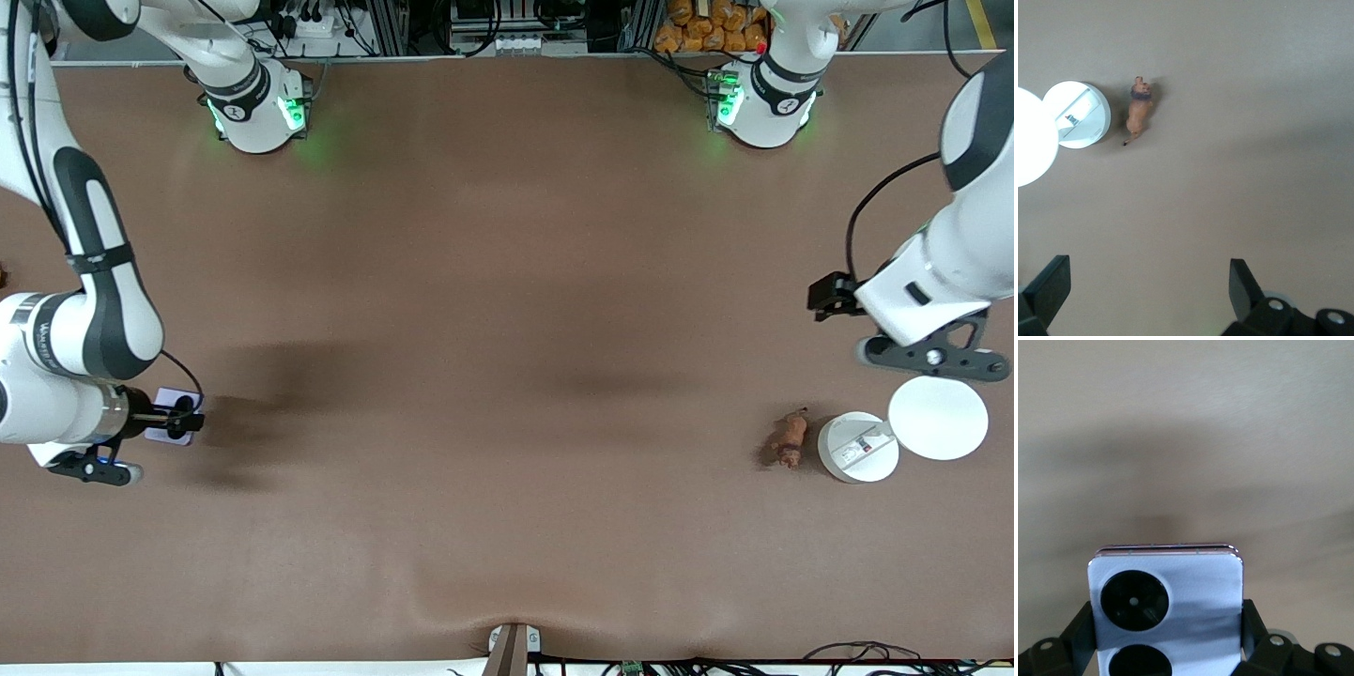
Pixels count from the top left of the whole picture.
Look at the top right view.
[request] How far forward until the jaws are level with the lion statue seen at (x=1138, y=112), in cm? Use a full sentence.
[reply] Depth-wise, along the approach, the lion statue seen at (x=1138, y=112) lies in front of the fingers by 29.7 centimeters.
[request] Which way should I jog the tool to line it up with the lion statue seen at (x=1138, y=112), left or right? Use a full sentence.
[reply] From the hand's current position, the lion statue seen at (x=1138, y=112) is to the left.
